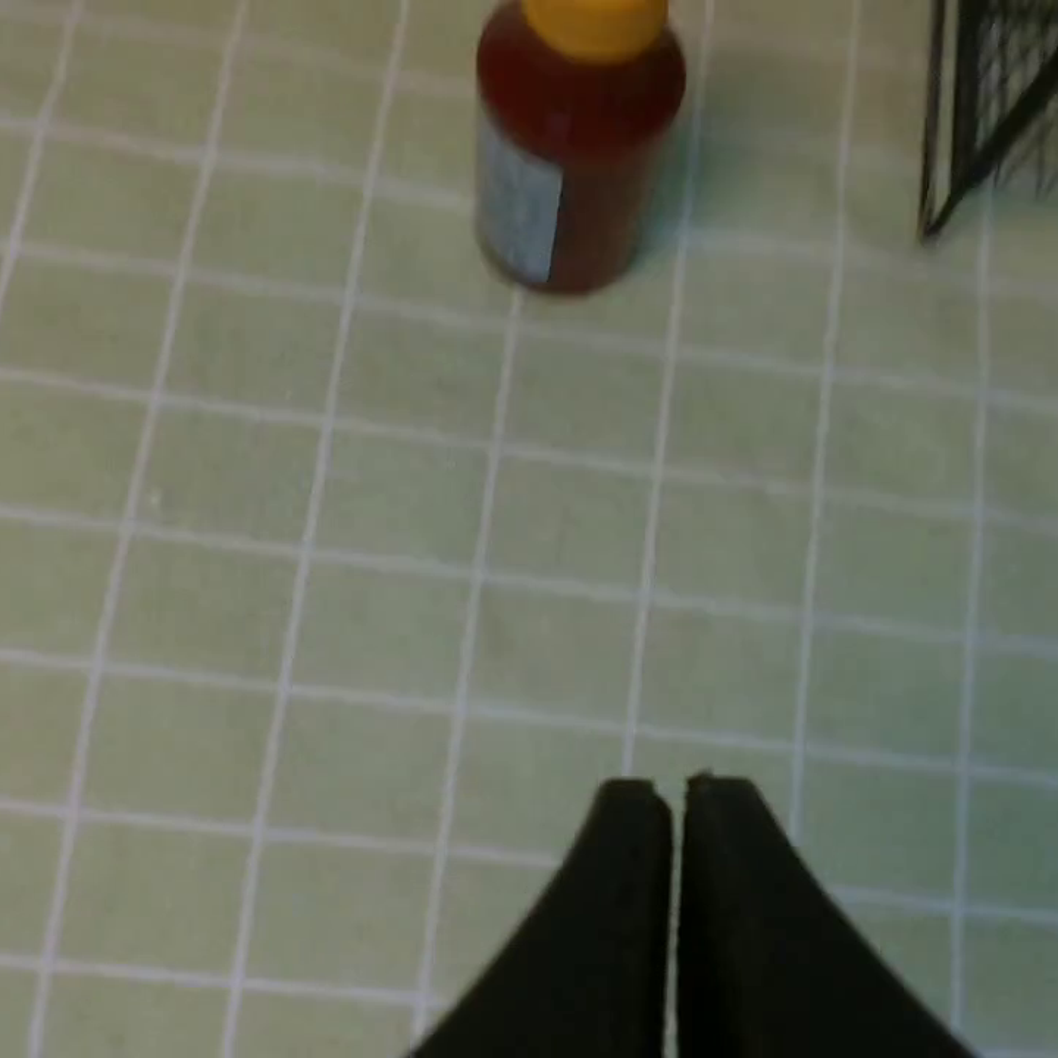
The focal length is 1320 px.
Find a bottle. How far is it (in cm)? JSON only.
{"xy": [576, 56], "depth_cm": 29.4}
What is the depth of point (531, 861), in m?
0.359
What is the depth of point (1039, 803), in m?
0.379
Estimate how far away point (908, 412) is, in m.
0.402
